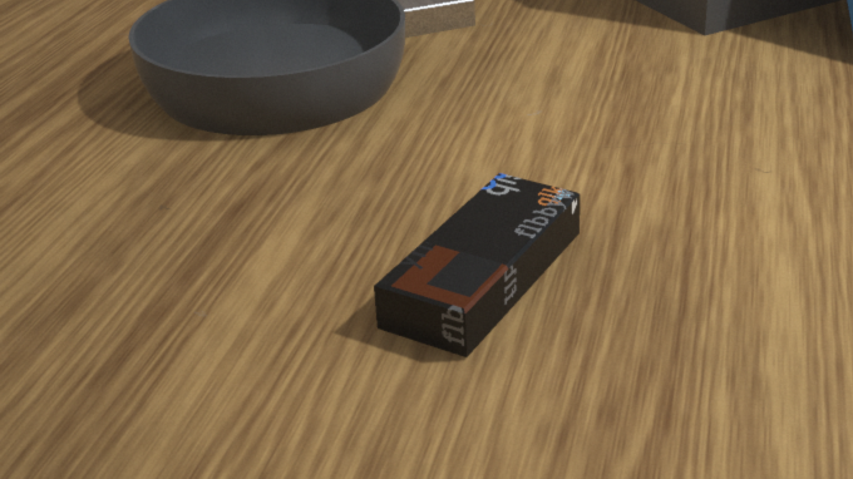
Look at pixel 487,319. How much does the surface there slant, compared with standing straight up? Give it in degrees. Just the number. 0
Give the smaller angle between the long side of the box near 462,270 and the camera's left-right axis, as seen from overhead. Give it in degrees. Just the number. 58
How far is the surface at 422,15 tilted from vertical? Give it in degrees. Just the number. 1
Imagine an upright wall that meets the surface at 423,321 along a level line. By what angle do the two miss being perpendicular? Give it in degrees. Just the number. 90
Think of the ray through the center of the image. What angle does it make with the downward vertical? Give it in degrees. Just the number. 58
